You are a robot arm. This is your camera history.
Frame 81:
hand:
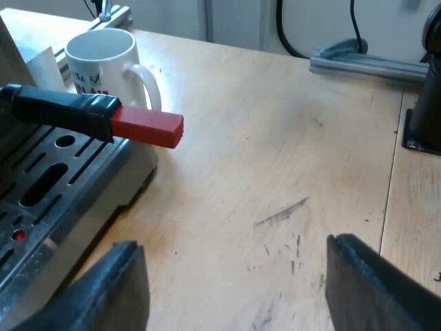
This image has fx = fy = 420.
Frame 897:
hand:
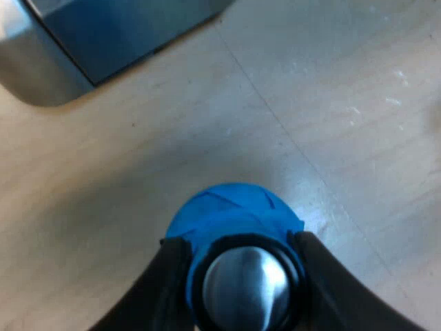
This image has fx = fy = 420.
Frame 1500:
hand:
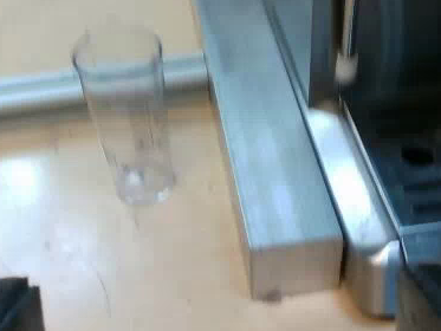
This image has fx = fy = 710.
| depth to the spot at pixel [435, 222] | 37.6 centimetres |
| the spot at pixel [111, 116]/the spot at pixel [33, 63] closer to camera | The spot at pixel [111, 116] |
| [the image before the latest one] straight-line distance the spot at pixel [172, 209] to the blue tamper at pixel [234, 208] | 2.9 centimetres |
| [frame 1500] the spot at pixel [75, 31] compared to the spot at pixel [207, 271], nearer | The spot at pixel [207, 271] |
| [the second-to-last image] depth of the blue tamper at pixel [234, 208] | 13.6 centimetres |
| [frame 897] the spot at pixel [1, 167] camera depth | 15.1 centimetres |
